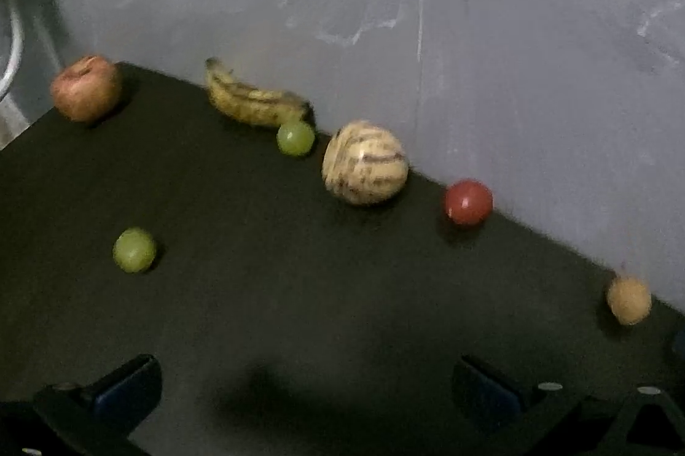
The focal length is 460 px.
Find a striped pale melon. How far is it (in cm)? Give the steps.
Position in the image: (365, 163)
Edge pixels: (325, 149), (406, 182)
Span in the image = sqrt((406 - 325)**2 + (182 - 149)**2) = 87 px
True span ~ 5.3 cm
Depth = focal length * true span / span in the image = 460 * 5.3 / 87 = 28.0 cm
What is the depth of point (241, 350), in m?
0.245
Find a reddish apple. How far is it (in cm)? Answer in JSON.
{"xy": [85, 88], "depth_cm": 35.4}
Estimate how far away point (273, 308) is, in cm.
25.8
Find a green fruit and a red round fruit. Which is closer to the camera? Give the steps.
Green fruit: at (296, 139), depth ~ 31.5 cm
Red round fruit: at (468, 202), depth ~ 25.8 cm
Compare the depths: 25.8 < 31.5
Closer to the camera: red round fruit
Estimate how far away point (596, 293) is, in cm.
23.6
